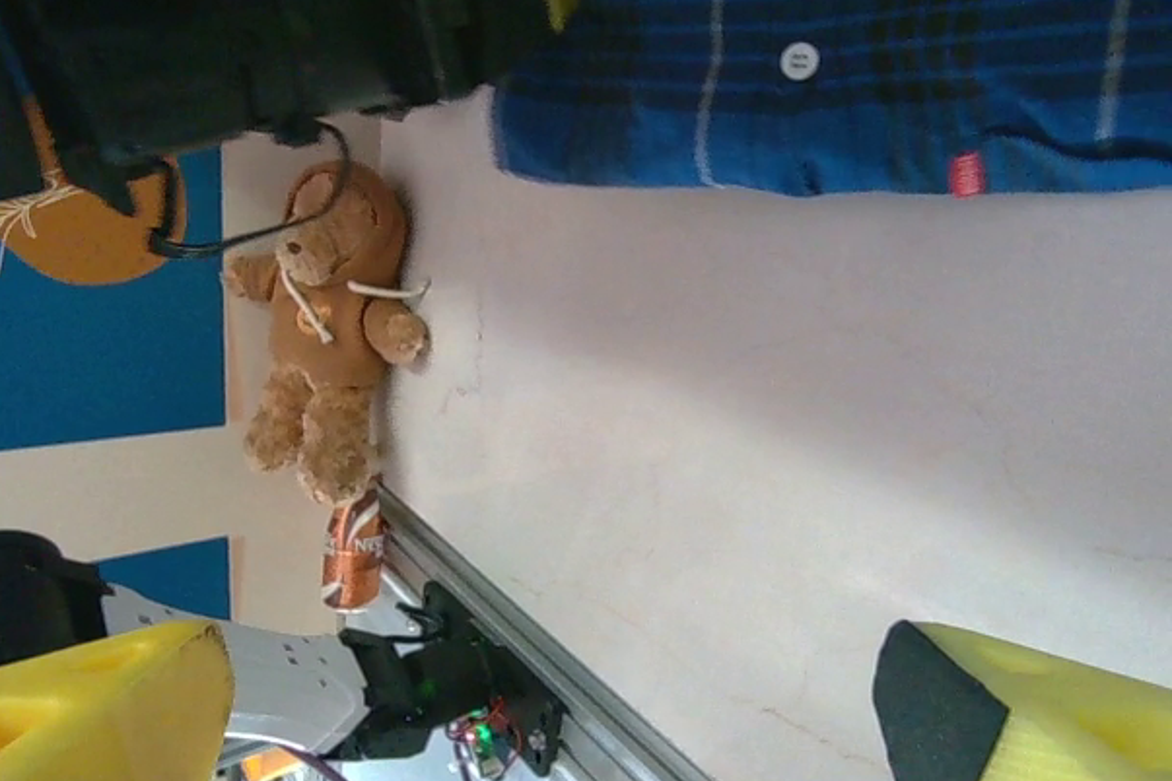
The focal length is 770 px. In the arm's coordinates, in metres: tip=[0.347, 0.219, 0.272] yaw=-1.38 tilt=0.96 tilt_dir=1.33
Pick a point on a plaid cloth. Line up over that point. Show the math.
Plaid cloth: pixel (998, 51)
Spot straight below the gripper: right of the picture
Gap right in the picture ≈ -0.045 m
Gap up in the picture ≈ 0.122 m
Picture right, in the arm's axes = (cos(yaw), sin(yaw)) = (cos(-1.38), sin(-1.38)) = (0.190, -0.982)
Picture up, in the arm's axes = (-sin(yaw), cos(yaw)) = (0.982, 0.190)
Move = gap right · picture right + gap up · picture up = -0.045 · (0.190, -0.982) + 0.122 · (0.982, 0.190) = (0.111, 0.067) m
Target = tip + move = (0.347, 0.219) + (0.111, 0.067) = (0.458, 0.286) m
Length of the move = √(0.111² + 0.067²) = 0.130 m
Lined up already (within 0.02 m)? 0.130 ≥ 0.02, so no
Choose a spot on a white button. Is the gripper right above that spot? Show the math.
White button: pixel (797, 61)
Spot straight below the gripper: right of the picture
Gap right in the picture ≈ -0.104 m
Gap up in the picture ≈ 0.128 m
Picture right, in the arm's axes = (cos(yaw), sin(yaw)) = (cos(-1.38), sin(-1.38)) = (0.190, -0.982)
Picture up, in the arm's axes = (-sin(yaw), cos(yaw)) = (0.982, 0.190)
Move = gap right · picture right + gap up · picture up = -0.104 · (0.190, -0.982) + 0.128 · (0.982, 0.190) = (0.106, 0.126) m
Target = tip + move = (0.347, 0.219) + (0.106, 0.126) = (0.453, 0.345) m
Length of the move = √(0.106² + 0.126²) = 0.165 m
Lined up (within 0.02 m)? 0.165 ≥ 0.02, so no
